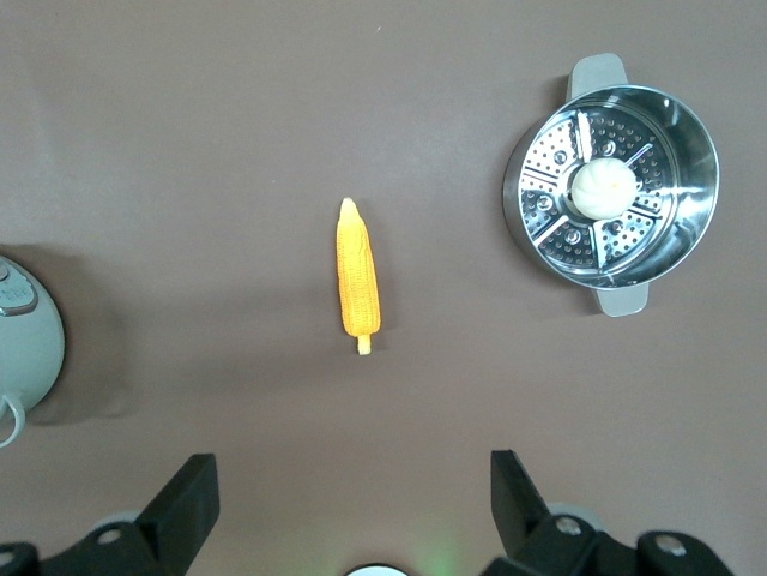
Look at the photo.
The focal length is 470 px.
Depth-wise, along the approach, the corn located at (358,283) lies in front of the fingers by 435mm.
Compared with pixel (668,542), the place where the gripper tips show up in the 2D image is higher.
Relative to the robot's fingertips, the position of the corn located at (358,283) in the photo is higher.
